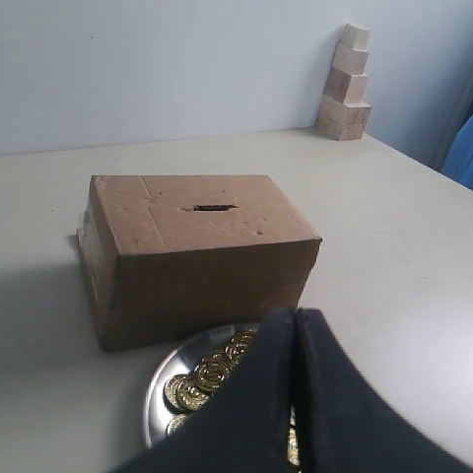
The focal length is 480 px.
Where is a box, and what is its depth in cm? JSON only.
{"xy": [192, 251], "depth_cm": 40.4}
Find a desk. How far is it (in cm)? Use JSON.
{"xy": [424, 277], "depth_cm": 65.3}
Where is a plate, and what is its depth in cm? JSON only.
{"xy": [156, 393], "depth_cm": 38.5}
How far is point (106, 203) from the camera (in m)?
0.429
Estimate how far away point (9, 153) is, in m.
0.665
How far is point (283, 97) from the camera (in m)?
0.980
